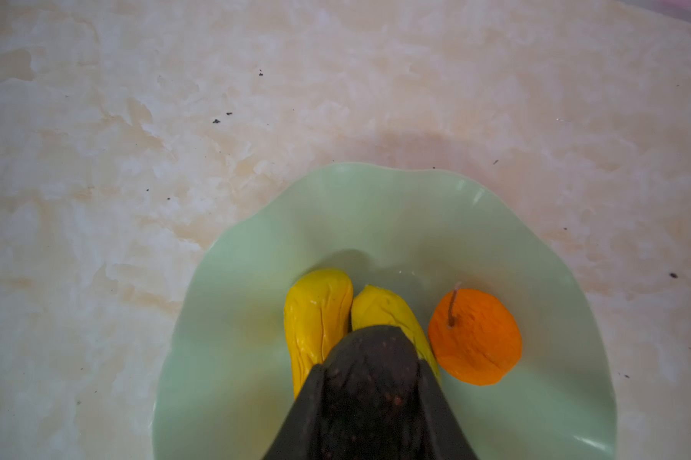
Determine the lateral and vertical displacement of the end effector required to align it with the mint-green fruit bowl @ <415, 230> in the gripper's own frame. Roughly is fine.
Answer:
3 centimeters right / 1 centimeter up.
How far is the mint-green fruit bowl @ <415, 230> in front of your fingers, counting only the gripper's forward direction? Roughly is fine.
Answer:
8 centimeters.
